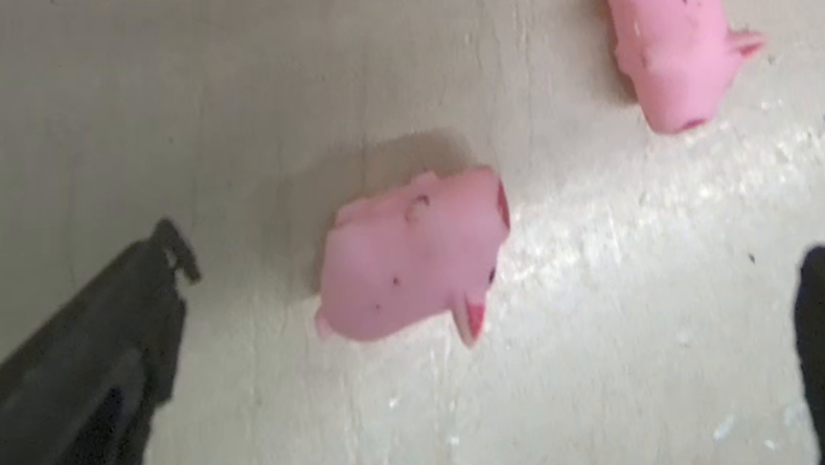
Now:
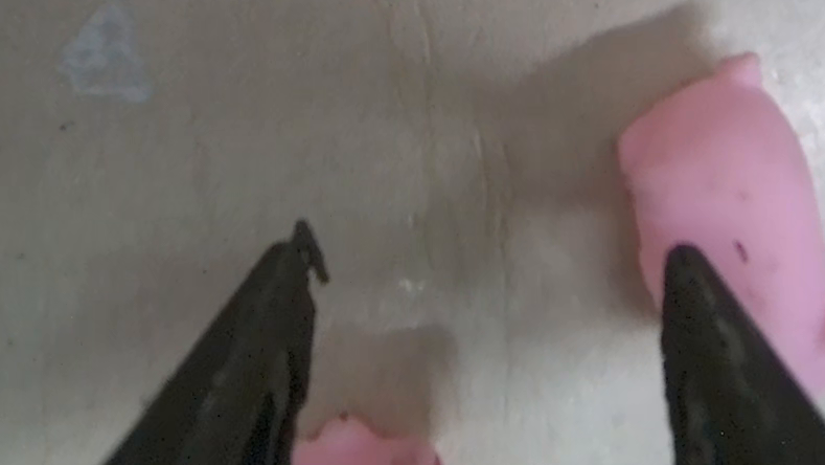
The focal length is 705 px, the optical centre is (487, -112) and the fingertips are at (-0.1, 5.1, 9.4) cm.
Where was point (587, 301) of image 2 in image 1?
[580, 89]
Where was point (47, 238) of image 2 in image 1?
[206, 58]
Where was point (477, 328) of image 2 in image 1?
[509, 111]
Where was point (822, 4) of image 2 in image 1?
out of view
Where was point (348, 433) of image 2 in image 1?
[429, 177]
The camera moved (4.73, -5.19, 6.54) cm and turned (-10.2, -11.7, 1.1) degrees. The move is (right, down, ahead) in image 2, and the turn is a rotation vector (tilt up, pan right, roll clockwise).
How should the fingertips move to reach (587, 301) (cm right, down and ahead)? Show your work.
In image 1: (580, 89)
Lens distortion: small
Without the rotation = (580, 89) rotated by (10.2, 11.7, -1.1) degrees = (730, -39)
Shift in y = -39 - 301 = -340 px
Pixels from centre = -39 - (-112) = 73 px
Depth = (focal length * move down - pixels from centre * move ahead) / shift = (705 * (-5.19) - 73 * 6.54) / (-340) = (-3658.95 - 477.42) / (-340) = -4136.37 / (-340) = 12.2 cm
Right of the camera ~ 1.7 cm
Down from the camera ~ 6.7 cm
Offset = (right, down, depth) - fingertips = (1.7, 6.7, 12.2) - (-0.1, 5.1, 9.4) = (1.8, 1.6, 2.8) cm
Between the fingers? no
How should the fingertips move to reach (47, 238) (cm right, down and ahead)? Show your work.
In image 1: (206, 58)
Lens distortion: small
Without the rotation = (206, 58) rotated by (10.2, 11.7, -1.1) degrees = (369, -73)
Shift in x = 369 - 47 = 322 px
Pixels from centre = 369 - 487 = -118 px
Depth = (focal length * move right - pixels from centre * move ahead) / shift = (705 * 4.73 - (-118) * 6.54) / 322 = (3334.65 - (-771.72)) / 322 = 4106.37 / 322 = 12.8 cm
Right of the camera ~ -8.0 cm
Down from the camera ~ 5.9 cm
Offset = (right, down, depth) - fingertips = (-8.0, 5.9, 12.8) - (-0.1, 5.1, 9.4) = (-7.9, 0.8, 3.4) cm
Between the fingers? no
